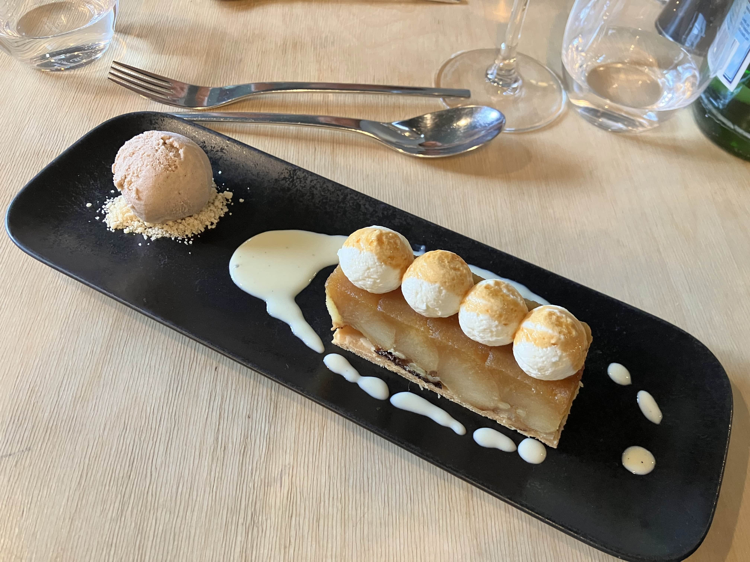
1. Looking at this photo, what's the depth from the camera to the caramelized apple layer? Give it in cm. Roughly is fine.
About 27 cm from the camera.
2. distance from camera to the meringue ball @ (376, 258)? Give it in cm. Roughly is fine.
Somewhere near 26 cm.
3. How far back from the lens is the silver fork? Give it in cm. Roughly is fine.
About 38 cm.
